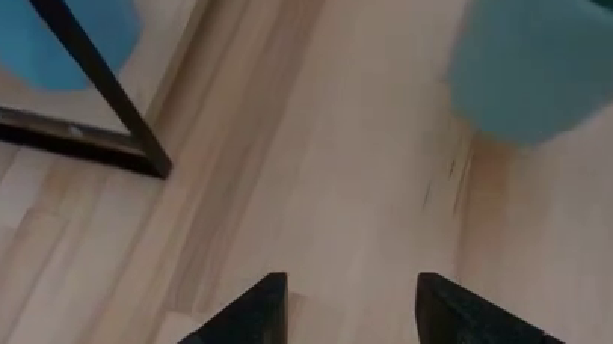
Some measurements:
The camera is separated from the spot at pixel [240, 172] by 28.1 cm.
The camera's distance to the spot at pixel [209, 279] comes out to 25.4 cm.
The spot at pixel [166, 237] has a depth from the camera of 26.5 cm.
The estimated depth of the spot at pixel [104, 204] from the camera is 27.4 cm.
